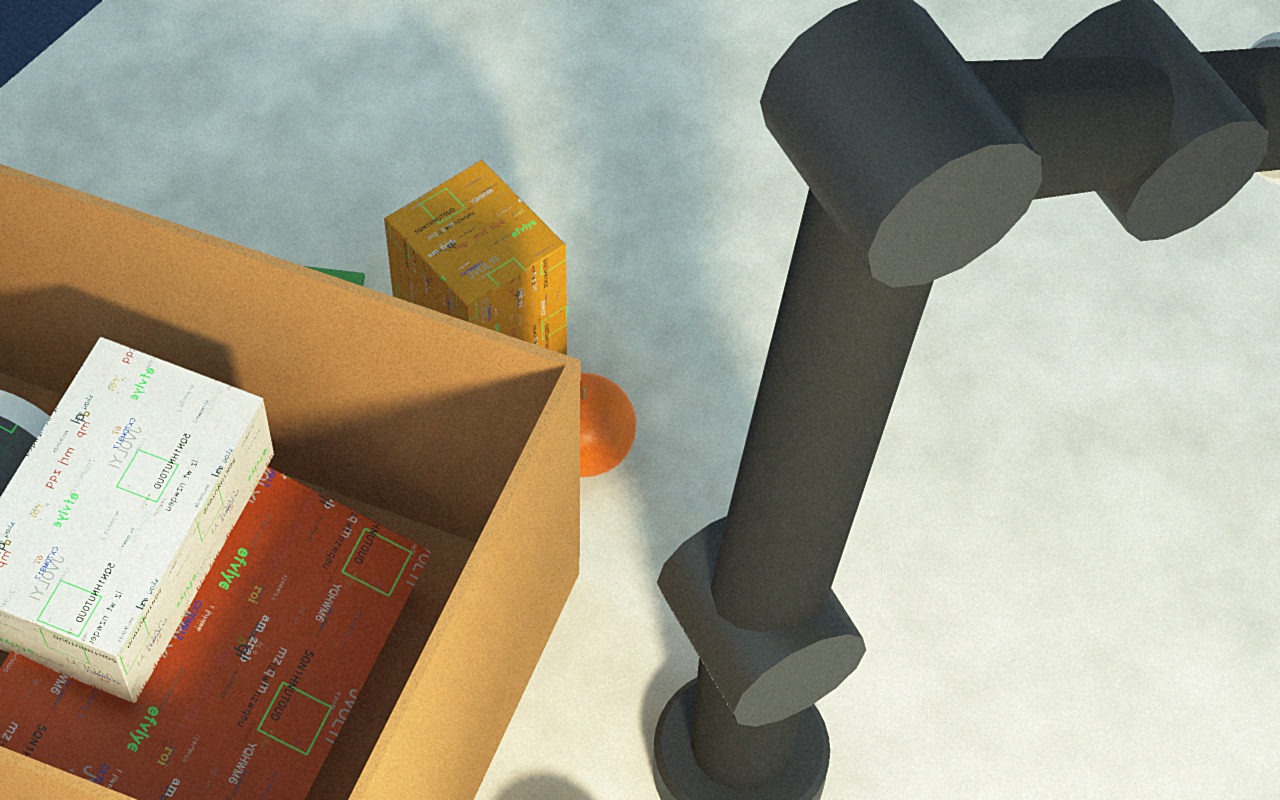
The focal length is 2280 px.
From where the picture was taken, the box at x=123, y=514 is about 1.163 meters away.
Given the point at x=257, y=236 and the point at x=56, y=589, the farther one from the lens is the point at x=257, y=236.
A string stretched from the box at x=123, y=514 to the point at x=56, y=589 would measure 0.051 meters.
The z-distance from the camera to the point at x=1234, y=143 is 0.980 meters.
